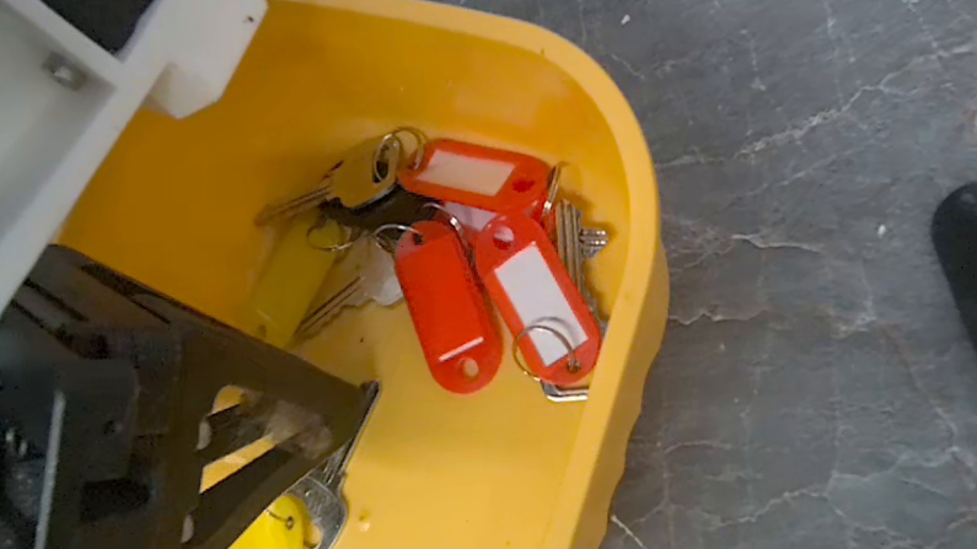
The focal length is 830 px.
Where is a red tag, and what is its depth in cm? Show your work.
Position in the image: (449, 307)
Edge pixels: (418, 225), (478, 388)
Span in pixels = √((478 − 418)² + (388 − 225)²) = 174 px
Real span ≈ 4.9 cm
Depth = focal length × real span / span in pixels = 830 × 4.9 / 174 = 23.4 cm
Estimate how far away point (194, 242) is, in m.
0.25
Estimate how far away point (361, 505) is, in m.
0.25
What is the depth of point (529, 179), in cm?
24.1
